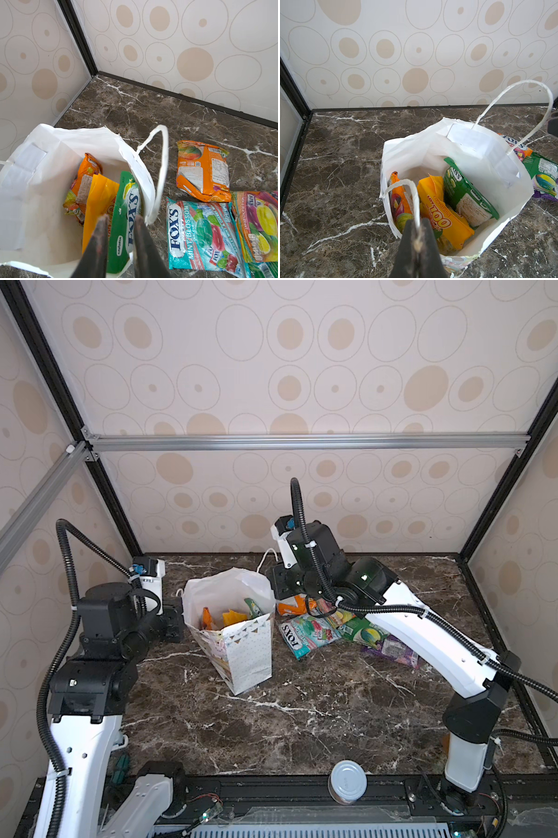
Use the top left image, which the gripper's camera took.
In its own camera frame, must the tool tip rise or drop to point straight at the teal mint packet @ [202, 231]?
Down

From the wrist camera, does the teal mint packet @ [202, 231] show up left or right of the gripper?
Right

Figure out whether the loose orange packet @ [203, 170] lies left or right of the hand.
Right

